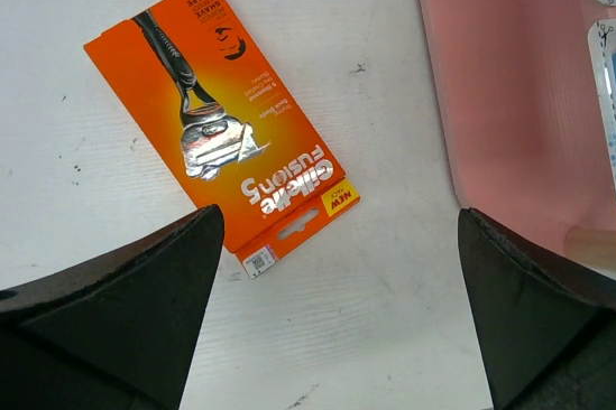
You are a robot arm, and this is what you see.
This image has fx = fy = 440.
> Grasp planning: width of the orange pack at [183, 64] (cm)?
9.7 centimetres or so.
